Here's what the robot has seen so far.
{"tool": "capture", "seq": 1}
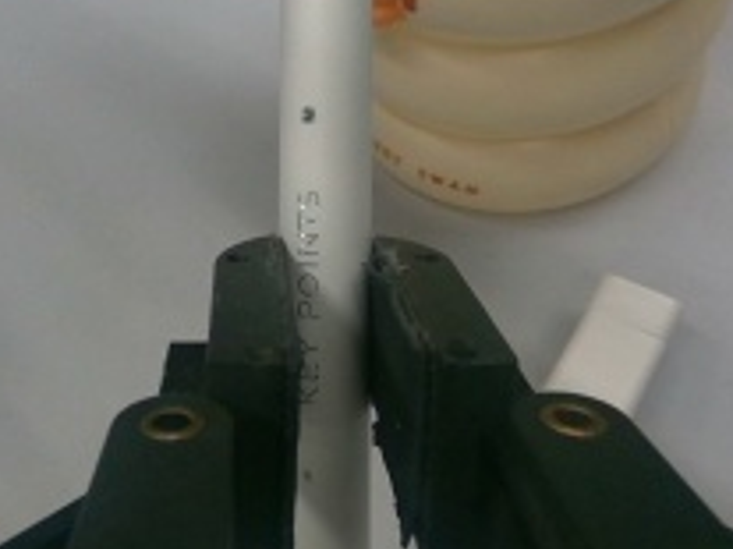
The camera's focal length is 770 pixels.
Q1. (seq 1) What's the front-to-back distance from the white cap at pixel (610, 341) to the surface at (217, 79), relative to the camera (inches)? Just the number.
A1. 3.5

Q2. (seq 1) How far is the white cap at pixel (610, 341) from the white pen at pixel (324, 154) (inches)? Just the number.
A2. 4.8

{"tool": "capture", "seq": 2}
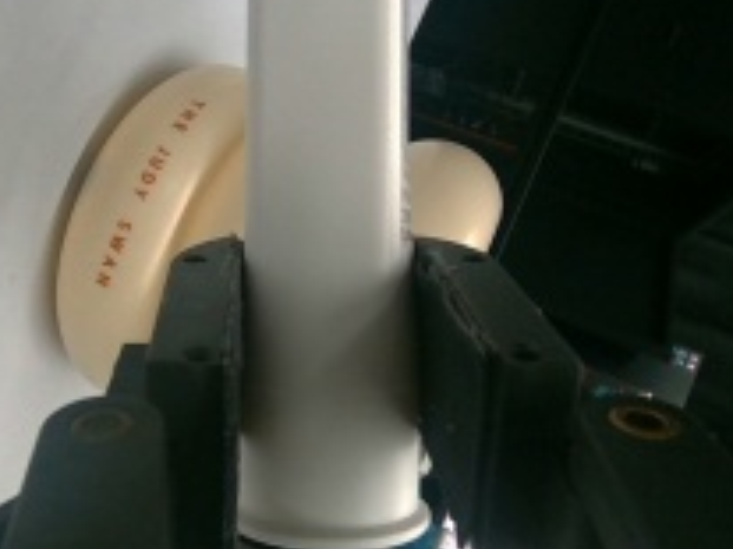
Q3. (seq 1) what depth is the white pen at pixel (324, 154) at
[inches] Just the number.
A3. 3.4

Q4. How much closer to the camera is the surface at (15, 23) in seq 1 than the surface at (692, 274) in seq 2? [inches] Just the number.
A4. 77.8

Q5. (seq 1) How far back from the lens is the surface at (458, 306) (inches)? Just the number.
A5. 3.2

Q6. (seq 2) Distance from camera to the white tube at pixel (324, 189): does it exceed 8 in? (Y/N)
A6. N.

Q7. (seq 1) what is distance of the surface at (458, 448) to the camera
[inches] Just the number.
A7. 2.8

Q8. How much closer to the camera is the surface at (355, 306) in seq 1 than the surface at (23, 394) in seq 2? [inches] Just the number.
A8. 4.4

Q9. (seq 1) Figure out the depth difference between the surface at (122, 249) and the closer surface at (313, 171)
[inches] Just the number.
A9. 6.2

